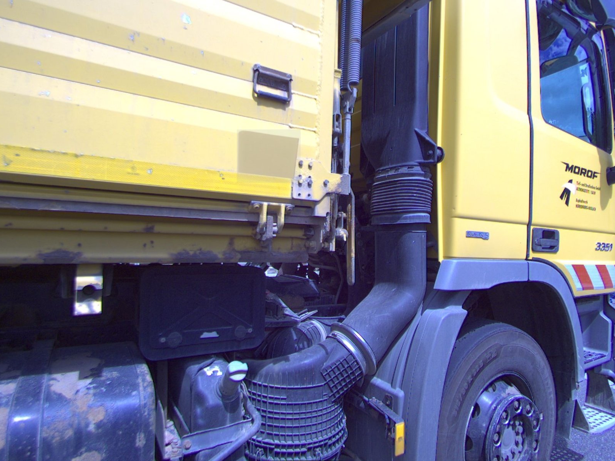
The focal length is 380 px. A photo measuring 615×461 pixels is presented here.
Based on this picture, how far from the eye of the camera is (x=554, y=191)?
201 cm

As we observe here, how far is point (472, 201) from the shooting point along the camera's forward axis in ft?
5.41

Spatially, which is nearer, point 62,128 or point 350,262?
point 62,128

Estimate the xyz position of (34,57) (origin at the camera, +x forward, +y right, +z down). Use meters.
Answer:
(1.09, -0.78, -0.48)

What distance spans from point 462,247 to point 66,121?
60.5 inches

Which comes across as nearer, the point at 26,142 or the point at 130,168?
the point at 26,142

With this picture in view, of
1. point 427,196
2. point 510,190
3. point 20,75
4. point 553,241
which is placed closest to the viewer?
point 20,75

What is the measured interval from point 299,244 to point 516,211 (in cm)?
152

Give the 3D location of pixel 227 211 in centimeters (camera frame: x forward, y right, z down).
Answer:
(118, -25, -6)

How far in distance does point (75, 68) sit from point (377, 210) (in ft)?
3.92

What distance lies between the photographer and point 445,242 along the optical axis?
5.35ft

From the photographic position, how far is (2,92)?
41.1 inches

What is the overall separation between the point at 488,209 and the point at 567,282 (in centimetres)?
107

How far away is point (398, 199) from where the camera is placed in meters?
1.67

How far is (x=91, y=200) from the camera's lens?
1230 millimetres

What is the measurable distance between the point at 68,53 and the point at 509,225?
1.82 m

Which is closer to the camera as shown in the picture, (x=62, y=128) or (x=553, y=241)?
(x=62, y=128)

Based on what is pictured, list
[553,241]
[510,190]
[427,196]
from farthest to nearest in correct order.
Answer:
1. [553,241]
2. [510,190]
3. [427,196]

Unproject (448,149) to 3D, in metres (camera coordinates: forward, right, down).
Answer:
(1.63, 0.61, -0.33)

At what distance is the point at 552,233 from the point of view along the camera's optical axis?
6.56 feet

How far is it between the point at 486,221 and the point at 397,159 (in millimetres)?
515

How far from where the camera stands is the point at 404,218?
167 centimetres

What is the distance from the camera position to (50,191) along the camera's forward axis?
3.81 ft
